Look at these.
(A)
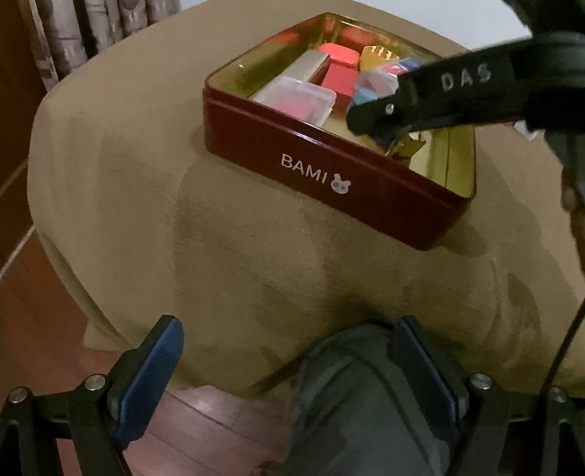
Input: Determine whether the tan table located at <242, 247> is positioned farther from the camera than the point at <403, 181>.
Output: Yes.
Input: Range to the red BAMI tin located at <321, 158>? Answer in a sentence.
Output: The distance between the camera and the red BAMI tin located at <321, 158> comes out to 15.7 cm.
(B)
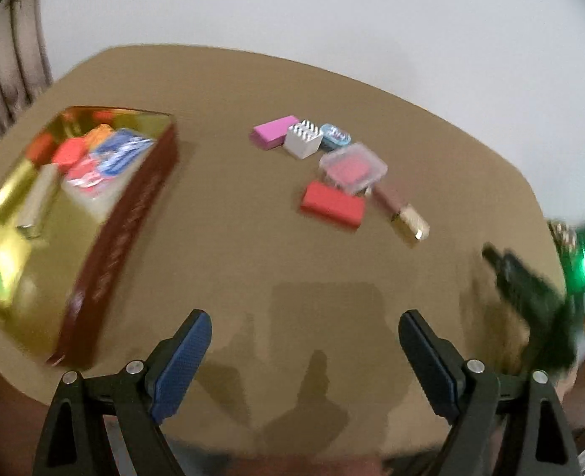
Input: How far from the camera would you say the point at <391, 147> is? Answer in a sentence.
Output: The depth of the point at <391, 147> is 34.8 cm.
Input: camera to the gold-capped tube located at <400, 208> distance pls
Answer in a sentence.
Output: The range from the camera to the gold-capped tube located at <400, 208> is 26.0 cm.
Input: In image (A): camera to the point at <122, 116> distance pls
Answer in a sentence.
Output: As far as I can tell, the point at <122, 116> is 20.7 cm from the camera.
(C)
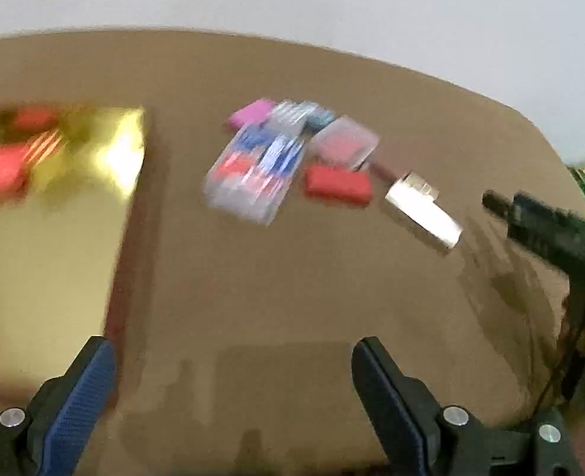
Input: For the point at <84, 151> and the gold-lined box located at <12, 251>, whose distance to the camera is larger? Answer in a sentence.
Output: Of the point at <84, 151> and the gold-lined box located at <12, 251>, the more distant from the viewpoint is the point at <84, 151>.
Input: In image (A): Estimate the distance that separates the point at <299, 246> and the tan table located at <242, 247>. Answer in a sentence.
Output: The estimated distance from the tan table located at <242, 247> to the point at <299, 246> is 3.7 cm.
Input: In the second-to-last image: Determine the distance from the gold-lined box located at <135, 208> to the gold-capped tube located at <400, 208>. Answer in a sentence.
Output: Measured point to point, the gold-lined box located at <135, 208> and the gold-capped tube located at <400, 208> are 25.6 cm apart.
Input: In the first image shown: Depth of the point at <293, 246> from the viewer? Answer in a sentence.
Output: As far as I can tell, the point at <293, 246> is 18.1 cm from the camera.
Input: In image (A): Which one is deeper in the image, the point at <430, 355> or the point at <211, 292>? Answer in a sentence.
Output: Out of the point at <211, 292> and the point at <430, 355>, the one further from the camera is the point at <211, 292>.
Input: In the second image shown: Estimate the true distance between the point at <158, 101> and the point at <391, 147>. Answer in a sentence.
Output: A straight line from the point at <158, 101> to the point at <391, 147> would be 34.5 cm long.
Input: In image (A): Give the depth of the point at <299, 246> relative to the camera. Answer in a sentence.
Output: The picture puts the point at <299, 246> at a depth of 18.0 cm.
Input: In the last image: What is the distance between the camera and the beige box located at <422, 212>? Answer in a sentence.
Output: Relative to the camera, the beige box located at <422, 212> sits at a depth of 34.0 cm.
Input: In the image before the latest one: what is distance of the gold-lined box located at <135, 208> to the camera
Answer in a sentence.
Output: Seen from the camera, the gold-lined box located at <135, 208> lies at a depth of 18.5 cm.
